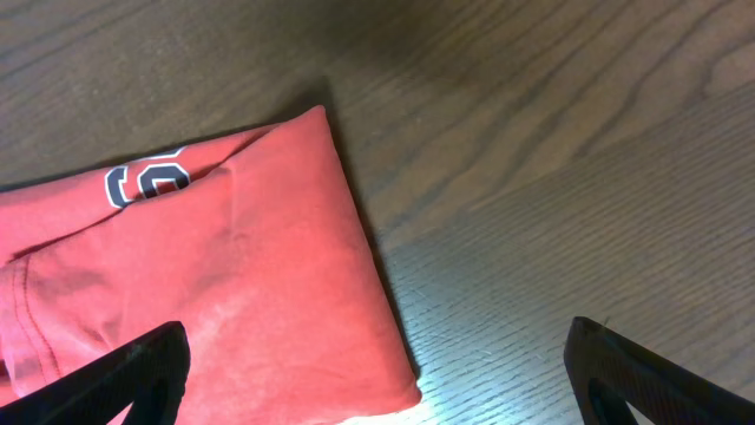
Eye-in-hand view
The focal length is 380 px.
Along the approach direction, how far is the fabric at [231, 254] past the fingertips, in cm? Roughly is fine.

10 centimeters

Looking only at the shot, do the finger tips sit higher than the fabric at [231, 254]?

no

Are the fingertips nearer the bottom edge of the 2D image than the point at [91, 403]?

no

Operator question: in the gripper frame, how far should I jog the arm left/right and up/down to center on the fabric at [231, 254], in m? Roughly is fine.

0.07 meters to the left, 0.03 meters down

